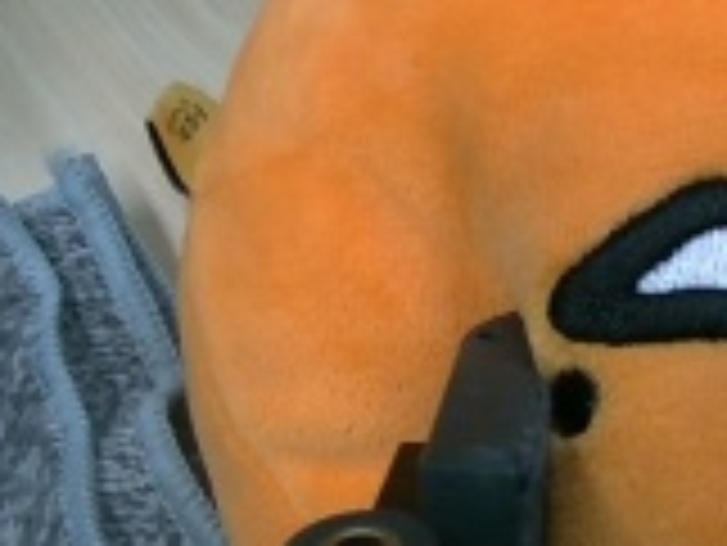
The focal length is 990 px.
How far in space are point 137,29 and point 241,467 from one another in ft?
0.59

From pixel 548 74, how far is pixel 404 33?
0.02m

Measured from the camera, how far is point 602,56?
8.5 centimetres

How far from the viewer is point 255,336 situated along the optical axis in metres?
0.10

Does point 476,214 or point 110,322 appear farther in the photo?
point 110,322

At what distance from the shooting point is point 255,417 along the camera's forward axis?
0.10 metres

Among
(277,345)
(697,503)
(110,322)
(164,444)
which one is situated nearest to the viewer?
(697,503)

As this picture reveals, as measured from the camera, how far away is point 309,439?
96 millimetres

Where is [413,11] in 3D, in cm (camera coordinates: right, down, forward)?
(0.5, -2.5, 9.7)

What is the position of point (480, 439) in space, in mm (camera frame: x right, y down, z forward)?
(9, 12, 72)

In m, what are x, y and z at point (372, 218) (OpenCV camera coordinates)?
(0.001, -0.005, 0.096)

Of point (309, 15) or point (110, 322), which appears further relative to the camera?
point (110, 322)

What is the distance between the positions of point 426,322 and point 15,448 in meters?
0.10

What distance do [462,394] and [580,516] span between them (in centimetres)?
1.4

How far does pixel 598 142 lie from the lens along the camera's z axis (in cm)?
8.3

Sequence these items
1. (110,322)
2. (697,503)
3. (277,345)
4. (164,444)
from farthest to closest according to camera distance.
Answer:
1. (110,322)
2. (164,444)
3. (277,345)
4. (697,503)

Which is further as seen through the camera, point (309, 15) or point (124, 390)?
point (124, 390)

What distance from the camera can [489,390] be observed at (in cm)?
7.9

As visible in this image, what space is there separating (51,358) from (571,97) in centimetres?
12.2

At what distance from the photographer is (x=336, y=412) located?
96 millimetres

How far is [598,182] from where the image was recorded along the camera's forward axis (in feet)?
0.27

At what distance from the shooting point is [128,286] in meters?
0.19
